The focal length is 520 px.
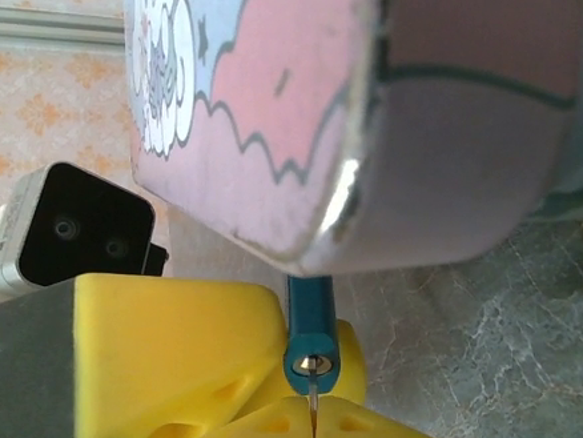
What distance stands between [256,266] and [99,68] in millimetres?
569

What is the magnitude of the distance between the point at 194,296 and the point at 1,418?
0.139 feet

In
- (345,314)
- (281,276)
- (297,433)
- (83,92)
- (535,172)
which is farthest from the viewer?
(83,92)

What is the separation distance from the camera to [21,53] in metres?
0.728

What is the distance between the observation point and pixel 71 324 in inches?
3.78

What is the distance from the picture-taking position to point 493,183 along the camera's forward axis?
45 mm

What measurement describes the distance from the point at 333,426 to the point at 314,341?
0.070 ft

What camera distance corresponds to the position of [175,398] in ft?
0.288

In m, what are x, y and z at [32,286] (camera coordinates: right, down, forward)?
(-0.079, 0.021, 0.161)

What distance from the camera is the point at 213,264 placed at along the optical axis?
0.434 meters

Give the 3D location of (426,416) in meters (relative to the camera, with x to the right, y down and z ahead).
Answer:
(0.040, 0.059, 0.151)

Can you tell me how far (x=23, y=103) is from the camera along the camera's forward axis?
2.348 feet

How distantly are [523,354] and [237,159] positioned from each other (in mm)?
88

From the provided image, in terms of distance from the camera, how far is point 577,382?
0.101 metres

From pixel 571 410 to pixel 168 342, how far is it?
3.20 inches

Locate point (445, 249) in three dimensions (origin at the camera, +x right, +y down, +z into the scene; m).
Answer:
(0.015, 0.003, 0.050)

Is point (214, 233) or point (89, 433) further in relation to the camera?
point (214, 233)

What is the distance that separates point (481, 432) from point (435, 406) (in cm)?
2.0

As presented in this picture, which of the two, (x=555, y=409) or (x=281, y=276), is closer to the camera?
(x=555, y=409)

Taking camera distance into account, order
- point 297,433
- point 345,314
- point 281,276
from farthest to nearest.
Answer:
point 281,276, point 345,314, point 297,433

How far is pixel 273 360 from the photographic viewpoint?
0.096 meters

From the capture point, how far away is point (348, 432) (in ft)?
0.250
